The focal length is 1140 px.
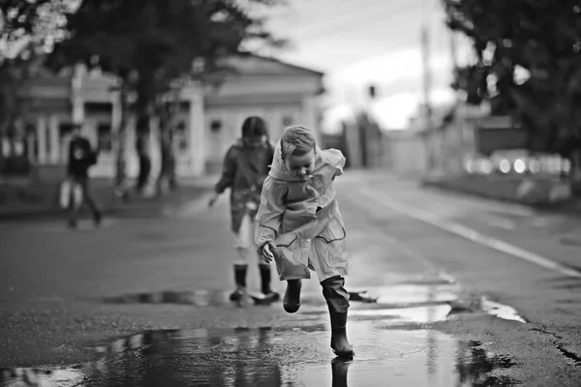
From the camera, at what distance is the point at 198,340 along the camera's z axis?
8.06 m

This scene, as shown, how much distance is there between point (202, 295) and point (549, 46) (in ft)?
61.3

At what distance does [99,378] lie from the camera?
21.6 feet

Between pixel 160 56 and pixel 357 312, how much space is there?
23.9 metres

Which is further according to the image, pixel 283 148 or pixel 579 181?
pixel 579 181

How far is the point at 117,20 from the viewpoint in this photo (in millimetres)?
28812

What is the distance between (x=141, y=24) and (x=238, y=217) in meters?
18.7

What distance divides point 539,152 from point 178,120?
34.8m

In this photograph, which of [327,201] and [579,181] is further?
[579,181]

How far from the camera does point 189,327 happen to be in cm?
877

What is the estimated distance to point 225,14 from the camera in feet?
118

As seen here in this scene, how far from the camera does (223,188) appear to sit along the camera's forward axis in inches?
419

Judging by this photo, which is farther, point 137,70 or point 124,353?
point 137,70

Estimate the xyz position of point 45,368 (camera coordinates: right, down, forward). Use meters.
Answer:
(-1.52, 1.08, 7.03)

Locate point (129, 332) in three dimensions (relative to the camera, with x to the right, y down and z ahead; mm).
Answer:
(-1218, 1050, 8602)

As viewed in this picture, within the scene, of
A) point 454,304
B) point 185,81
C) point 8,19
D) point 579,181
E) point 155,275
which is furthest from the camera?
point 185,81

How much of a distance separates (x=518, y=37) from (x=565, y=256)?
14699 mm

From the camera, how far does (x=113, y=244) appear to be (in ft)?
59.1

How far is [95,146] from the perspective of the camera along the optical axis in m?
60.9

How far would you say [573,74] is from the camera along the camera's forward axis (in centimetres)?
2666

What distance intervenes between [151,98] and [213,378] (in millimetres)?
28279

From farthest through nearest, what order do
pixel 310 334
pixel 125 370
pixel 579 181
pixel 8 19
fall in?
pixel 579 181
pixel 8 19
pixel 310 334
pixel 125 370

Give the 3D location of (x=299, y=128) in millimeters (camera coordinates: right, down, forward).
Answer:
(58, -410, 7133)
